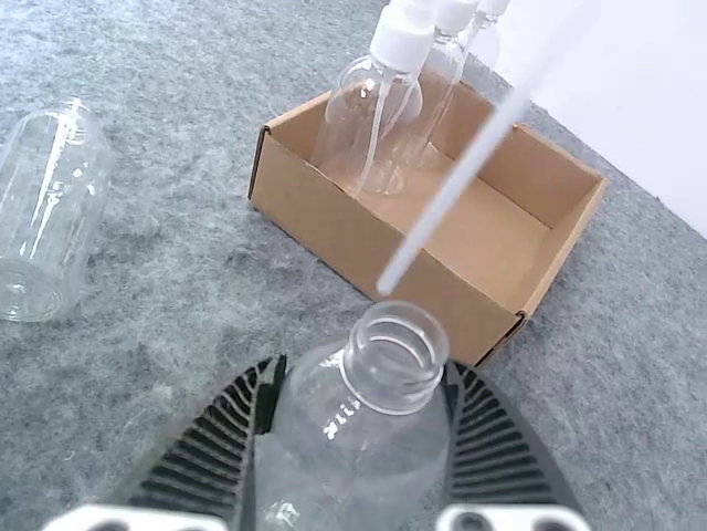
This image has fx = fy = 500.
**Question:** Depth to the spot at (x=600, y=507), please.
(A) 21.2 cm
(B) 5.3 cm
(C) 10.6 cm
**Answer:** (A)

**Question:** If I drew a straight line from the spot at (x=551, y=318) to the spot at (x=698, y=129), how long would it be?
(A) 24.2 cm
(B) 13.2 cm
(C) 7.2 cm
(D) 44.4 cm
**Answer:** (A)

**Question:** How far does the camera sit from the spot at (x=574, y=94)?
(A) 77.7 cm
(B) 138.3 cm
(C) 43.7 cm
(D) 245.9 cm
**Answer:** (C)

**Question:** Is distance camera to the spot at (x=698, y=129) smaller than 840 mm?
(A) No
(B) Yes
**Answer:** (B)

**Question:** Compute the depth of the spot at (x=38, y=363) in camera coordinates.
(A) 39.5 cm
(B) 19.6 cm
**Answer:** (B)

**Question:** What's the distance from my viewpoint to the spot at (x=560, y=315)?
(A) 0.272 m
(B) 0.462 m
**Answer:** (A)

